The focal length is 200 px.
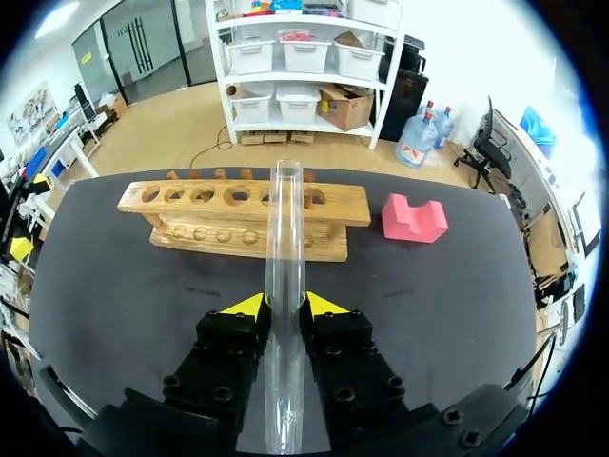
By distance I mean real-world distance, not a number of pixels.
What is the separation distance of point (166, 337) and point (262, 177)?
24.1 centimetres

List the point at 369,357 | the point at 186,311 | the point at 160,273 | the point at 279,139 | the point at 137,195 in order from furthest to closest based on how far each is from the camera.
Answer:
the point at 279,139 → the point at 160,273 → the point at 186,311 → the point at 137,195 → the point at 369,357

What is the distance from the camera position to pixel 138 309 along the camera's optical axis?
17.4 cm

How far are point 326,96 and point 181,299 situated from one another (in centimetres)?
148.2

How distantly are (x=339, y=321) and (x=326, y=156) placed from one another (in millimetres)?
1462

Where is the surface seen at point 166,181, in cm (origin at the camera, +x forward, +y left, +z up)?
(16.5, 12.0, 3.9)

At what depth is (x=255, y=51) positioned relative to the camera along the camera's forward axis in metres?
0.87

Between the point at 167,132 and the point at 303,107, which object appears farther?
the point at 167,132

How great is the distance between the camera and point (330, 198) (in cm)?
15.3

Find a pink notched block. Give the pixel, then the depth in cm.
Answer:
(414, 219), 22.1 cm

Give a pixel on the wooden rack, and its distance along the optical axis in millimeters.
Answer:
[239,217], 151 millimeters

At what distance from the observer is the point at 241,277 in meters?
0.20

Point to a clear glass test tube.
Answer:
[285,229]

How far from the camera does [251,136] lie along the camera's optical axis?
58.03 inches

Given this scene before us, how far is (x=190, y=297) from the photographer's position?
0.19 metres

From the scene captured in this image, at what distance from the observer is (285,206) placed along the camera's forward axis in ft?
0.37

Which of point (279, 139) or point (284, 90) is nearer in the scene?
point (284, 90)

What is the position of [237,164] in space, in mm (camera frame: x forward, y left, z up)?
(1393, 395, 421)

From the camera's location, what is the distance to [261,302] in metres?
0.10

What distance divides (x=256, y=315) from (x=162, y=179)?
303mm
